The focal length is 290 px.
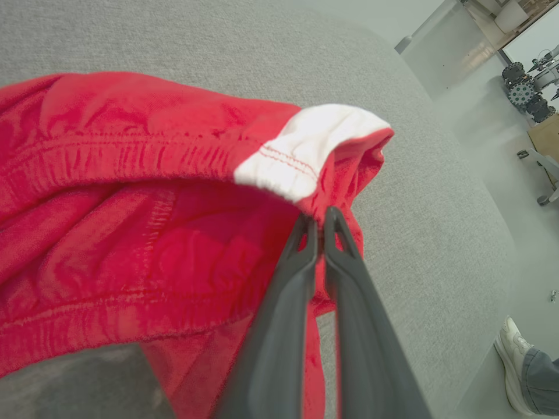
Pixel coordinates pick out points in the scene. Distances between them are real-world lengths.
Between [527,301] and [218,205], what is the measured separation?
142.1cm

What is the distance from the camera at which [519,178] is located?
1612 mm

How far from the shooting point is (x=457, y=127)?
5.011 feet

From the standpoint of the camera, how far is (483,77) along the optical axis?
2.265 m

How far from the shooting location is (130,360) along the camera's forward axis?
0.417ft

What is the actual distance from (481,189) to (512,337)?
69.4 cm

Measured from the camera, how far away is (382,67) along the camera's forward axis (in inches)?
15.31

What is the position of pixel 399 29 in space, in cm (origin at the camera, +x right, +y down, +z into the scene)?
(40.0, -60.4, 88.5)

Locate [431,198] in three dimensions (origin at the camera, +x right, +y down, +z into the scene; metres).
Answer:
(0.170, -0.013, 0.300)

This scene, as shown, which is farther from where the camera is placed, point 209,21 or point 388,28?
point 388,28

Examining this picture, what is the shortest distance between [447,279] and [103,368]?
0.274 m

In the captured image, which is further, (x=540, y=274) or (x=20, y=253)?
(x=540, y=274)

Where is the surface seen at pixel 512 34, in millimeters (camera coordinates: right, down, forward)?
(3046, -2309, 3242)

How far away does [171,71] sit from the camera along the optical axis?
0.196m

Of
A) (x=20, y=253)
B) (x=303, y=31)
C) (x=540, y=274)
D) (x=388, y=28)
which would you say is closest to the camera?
(x=20, y=253)

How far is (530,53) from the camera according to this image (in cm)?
283.9

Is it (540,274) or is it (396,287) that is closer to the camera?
(396,287)

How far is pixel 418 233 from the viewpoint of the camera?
0.864 feet

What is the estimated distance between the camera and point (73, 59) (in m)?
0.168

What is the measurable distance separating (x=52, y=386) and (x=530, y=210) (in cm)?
204.8

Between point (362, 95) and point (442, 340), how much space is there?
264 millimetres

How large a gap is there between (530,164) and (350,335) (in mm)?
2577

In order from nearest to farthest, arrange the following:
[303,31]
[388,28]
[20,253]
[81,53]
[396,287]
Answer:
1. [20,253]
2. [81,53]
3. [396,287]
4. [303,31]
5. [388,28]
